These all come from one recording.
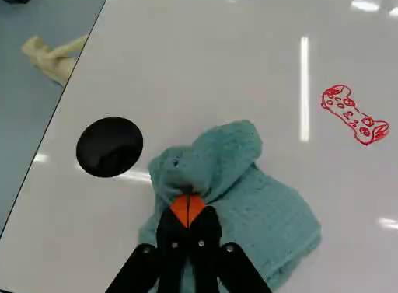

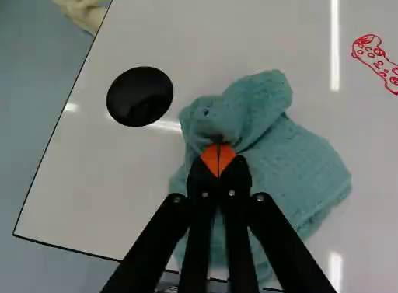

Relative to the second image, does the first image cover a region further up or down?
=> up
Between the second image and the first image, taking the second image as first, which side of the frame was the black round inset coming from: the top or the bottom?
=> the top
